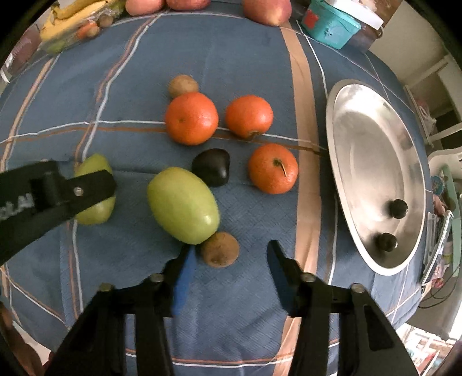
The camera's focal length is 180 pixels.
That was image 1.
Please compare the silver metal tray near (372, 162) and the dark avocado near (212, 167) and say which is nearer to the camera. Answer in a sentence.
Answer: Measured from the camera, the closer of the silver metal tray near (372, 162) and the dark avocado near (212, 167) is the dark avocado.
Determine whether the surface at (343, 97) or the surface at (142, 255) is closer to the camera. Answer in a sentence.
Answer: In this photo, of the surface at (343, 97) and the surface at (142, 255), the one closer to the camera is the surface at (142, 255).
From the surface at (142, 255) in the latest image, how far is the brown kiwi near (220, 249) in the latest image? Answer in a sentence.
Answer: distance from the surface at (142, 255) in the latest image to the brown kiwi near (220, 249) in the latest image is roughly 0.062 m
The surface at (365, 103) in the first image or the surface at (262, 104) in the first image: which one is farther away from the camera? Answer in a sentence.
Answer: Comparing the surface at (365, 103) in the first image with the surface at (262, 104) in the first image, the object at greater depth is the surface at (365, 103) in the first image.
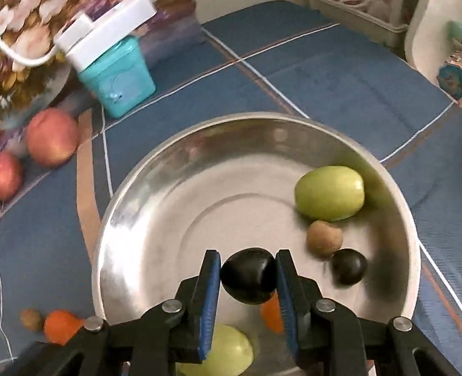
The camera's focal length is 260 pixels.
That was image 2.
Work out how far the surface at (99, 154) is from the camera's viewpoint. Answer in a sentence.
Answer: The distance from the camera to the surface at (99, 154) comes out to 0.277 m.
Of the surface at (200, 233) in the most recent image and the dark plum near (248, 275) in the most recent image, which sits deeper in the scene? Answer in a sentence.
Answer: Comparing the dark plum near (248, 275) in the most recent image and the surface at (200, 233) in the most recent image, the more distant object is the surface at (200, 233) in the most recent image.
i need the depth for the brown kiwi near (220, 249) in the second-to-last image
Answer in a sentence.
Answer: The brown kiwi near (220, 249) in the second-to-last image has a depth from the camera of 0.111 m.
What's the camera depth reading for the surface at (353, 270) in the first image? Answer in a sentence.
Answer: The range from the camera to the surface at (353, 270) in the first image is 0.145 m.
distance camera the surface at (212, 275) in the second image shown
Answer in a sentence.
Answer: The depth of the surface at (212, 275) in the second image shown is 0.098 m.
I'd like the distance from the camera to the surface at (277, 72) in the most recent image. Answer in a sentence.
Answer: Looking through the camera, the surface at (277, 72) in the most recent image is about 0.286 m away.
